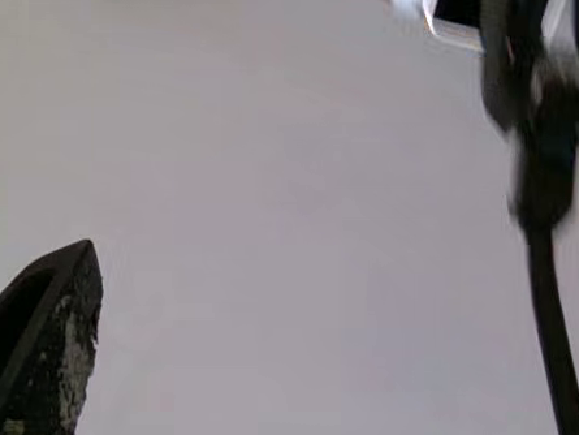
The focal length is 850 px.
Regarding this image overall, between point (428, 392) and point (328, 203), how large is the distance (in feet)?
0.449

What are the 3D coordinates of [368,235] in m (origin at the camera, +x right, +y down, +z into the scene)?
(0.052, 0.012, 0.550)

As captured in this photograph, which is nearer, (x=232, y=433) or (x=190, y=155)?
(x=232, y=433)

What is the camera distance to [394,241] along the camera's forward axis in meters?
0.554

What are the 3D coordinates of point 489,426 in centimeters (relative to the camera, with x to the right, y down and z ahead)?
(12.2, 12.7, 50.2)

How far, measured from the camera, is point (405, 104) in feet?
2.051

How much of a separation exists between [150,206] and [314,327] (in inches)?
4.66

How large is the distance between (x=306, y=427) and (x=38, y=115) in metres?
0.238

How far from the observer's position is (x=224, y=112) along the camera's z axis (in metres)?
0.562

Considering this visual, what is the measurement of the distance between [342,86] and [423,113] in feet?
0.209

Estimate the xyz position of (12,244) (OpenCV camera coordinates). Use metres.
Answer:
(-0.146, 0.015, 0.463)

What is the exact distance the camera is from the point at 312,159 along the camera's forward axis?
56.7 centimetres

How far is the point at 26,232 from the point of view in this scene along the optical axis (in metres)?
0.469

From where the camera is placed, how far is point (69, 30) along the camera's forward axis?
0.554 metres

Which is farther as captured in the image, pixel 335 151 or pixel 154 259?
pixel 335 151

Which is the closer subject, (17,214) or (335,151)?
(17,214)

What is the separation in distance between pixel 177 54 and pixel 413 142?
0.561 ft

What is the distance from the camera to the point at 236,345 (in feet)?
1.556

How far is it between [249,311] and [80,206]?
0.111 meters

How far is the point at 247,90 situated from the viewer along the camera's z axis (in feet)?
1.902

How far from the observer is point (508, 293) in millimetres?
564
